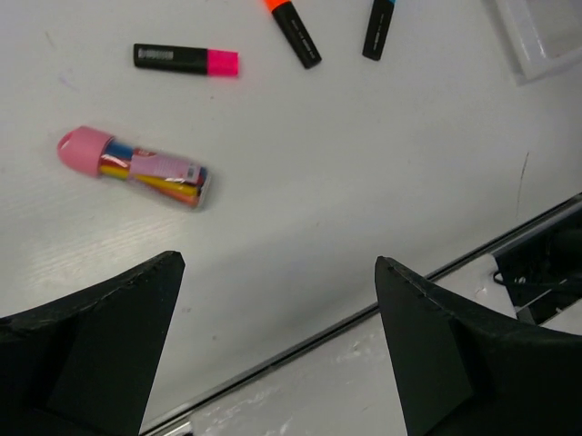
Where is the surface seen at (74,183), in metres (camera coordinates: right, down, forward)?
(-0.207, -0.037, 0.337)

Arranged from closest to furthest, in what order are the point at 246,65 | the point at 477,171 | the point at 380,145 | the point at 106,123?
the point at 106,123
the point at 246,65
the point at 380,145
the point at 477,171

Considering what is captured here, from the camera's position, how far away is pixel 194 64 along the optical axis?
14.34 inches

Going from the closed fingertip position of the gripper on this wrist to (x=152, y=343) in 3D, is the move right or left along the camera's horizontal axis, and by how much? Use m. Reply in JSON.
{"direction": "left", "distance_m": 0.041}

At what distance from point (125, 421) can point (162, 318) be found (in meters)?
0.035

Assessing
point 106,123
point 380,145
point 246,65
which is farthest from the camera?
point 380,145

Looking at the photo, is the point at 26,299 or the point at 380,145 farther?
the point at 380,145

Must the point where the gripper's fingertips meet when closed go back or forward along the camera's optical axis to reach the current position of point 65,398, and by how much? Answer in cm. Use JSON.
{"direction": "back", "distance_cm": 7.6}

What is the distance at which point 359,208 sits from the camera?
1.370 feet

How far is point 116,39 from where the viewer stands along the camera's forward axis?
0.358 metres

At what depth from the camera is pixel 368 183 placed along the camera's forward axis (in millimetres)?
423

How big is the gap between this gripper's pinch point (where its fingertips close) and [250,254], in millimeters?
232

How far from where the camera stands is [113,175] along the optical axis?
1.050 feet

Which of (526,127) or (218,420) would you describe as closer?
(218,420)

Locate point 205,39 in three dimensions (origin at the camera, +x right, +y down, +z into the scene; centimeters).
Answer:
(-9.2, -19.7, 38.4)

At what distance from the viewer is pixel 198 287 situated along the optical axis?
361mm

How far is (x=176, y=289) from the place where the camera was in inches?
5.72

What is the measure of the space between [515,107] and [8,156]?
60.7 centimetres

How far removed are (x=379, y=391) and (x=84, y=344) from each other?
39.1cm

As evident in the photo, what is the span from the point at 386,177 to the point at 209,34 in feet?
0.846

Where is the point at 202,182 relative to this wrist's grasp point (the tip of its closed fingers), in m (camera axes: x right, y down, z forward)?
(-0.076, -0.053, 0.180)

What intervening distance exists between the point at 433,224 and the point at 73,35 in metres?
0.444

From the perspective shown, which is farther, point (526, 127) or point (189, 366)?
point (526, 127)

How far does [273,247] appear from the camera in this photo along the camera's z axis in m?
0.386

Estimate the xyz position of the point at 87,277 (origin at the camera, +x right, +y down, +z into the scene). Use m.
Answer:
(-0.191, 0.053, 0.334)

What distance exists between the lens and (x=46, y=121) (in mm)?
335

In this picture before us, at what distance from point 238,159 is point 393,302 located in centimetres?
29.1
